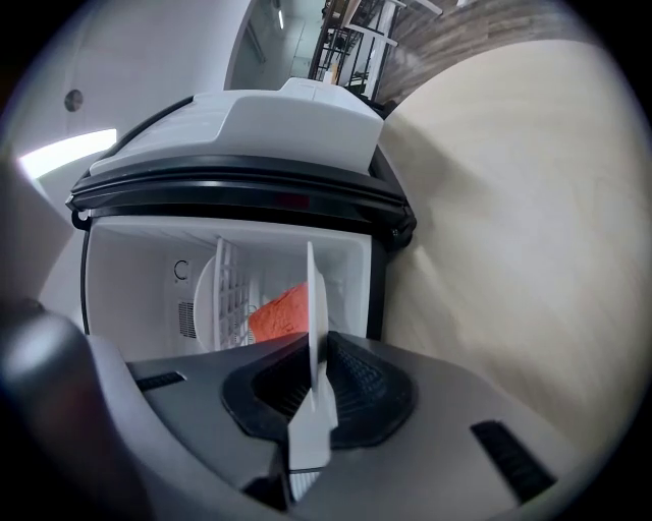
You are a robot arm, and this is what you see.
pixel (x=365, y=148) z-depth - 4.8 inches.
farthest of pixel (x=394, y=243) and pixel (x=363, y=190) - Pixel (x=394, y=243).
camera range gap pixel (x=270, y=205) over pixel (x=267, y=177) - 0.8 inches.
